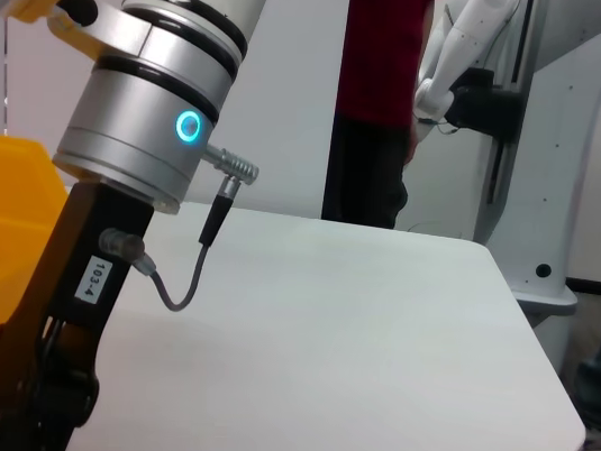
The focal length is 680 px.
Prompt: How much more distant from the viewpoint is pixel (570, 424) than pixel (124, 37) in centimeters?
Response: Approximately 15 cm.

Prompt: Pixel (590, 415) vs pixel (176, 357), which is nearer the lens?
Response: Closer: pixel (176, 357)

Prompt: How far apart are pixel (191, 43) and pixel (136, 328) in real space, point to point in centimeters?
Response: Straight line: 26 cm.

